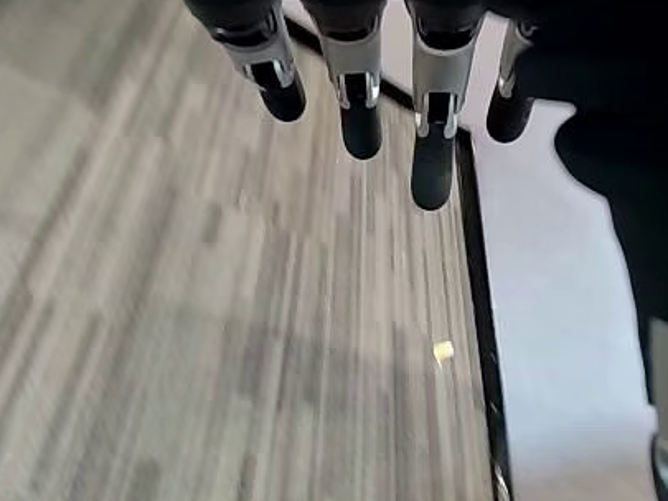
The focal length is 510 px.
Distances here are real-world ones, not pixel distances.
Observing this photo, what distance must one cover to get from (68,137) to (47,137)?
2.5cm

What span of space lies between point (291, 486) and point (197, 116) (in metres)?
0.59

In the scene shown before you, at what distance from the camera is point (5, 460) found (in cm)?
57.9

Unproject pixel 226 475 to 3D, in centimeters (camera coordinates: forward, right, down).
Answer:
(67.5, -12.9, 28.0)

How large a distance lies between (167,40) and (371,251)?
0.50m

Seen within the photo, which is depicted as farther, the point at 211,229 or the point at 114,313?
the point at 211,229

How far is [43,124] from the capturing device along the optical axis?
0.75 metres

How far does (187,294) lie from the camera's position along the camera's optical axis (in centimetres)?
75.1

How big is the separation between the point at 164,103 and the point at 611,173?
89.1cm

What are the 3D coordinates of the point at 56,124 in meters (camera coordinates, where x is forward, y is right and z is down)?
(0.764, -0.367, -0.171)

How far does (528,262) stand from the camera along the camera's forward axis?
37.67 inches

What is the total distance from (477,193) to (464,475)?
2.017ft

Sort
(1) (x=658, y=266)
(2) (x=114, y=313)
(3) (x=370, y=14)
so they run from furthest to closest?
1. (2) (x=114, y=313)
2. (3) (x=370, y=14)
3. (1) (x=658, y=266)

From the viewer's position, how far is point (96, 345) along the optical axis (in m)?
0.67

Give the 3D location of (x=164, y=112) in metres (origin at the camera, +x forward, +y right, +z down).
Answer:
(0.862, -0.261, -0.217)

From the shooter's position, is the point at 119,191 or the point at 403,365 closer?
the point at 119,191

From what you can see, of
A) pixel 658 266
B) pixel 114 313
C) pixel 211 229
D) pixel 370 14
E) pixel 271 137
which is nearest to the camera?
pixel 658 266

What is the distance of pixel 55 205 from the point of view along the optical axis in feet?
2.34

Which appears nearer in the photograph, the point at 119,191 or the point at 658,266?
the point at 658,266

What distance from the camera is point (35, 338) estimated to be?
64.0 centimetres

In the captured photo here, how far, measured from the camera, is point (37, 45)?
0.80 m

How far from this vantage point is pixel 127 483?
24.45 inches

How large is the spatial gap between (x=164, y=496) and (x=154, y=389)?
4.84 inches
